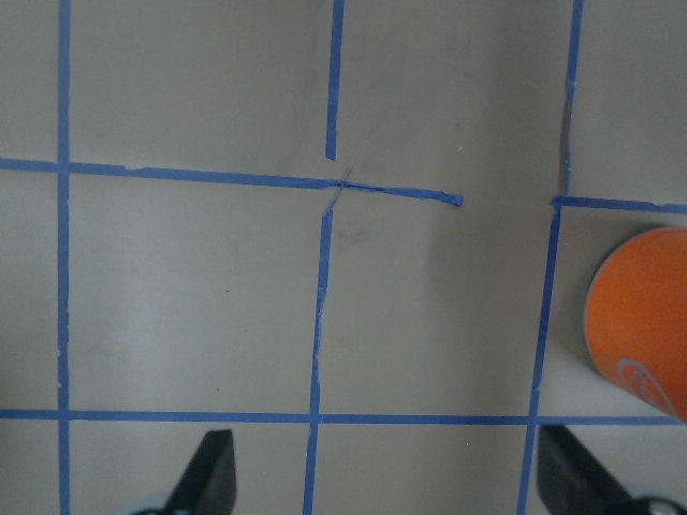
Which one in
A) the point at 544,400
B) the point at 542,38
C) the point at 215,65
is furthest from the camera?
the point at 544,400

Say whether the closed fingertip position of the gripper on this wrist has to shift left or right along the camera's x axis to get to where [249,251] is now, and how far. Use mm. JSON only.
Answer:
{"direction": "left", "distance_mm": 105}

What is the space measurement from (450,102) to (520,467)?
1.304 ft

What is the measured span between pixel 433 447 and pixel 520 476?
108mm

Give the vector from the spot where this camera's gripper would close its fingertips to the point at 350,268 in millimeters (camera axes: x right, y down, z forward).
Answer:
(-6, -48, 337)

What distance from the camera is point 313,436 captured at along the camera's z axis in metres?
0.516

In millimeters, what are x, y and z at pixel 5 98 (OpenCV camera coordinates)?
(-303, -144, 443)

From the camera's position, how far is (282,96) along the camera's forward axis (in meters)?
0.468

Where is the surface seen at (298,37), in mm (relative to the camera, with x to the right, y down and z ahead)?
(-43, -207, 463)

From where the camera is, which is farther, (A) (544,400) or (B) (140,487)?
(A) (544,400)

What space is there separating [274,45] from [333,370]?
320 mm

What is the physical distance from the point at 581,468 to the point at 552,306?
17.27 inches

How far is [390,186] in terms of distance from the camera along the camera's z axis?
49.1 cm

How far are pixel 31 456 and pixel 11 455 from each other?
0.063 feet

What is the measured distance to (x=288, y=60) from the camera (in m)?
0.465

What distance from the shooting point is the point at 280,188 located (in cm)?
47.9

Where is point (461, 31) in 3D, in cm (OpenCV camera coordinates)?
(11.2, -21.9, 47.8)

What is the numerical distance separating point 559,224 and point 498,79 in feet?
0.525

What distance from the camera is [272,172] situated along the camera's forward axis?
47.7 centimetres

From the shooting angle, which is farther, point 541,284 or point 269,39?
point 541,284

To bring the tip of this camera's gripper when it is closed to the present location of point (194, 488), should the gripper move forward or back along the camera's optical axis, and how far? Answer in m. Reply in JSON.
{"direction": "back", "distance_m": 0.047}

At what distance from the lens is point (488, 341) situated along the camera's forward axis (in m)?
0.524

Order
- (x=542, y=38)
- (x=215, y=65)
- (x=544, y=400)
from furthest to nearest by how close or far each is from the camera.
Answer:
(x=544, y=400)
(x=542, y=38)
(x=215, y=65)

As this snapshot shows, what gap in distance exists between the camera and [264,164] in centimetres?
47.5

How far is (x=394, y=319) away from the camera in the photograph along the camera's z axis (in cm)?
50.9

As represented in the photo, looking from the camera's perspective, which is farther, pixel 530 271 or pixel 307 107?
pixel 530 271

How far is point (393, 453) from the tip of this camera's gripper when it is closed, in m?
0.398
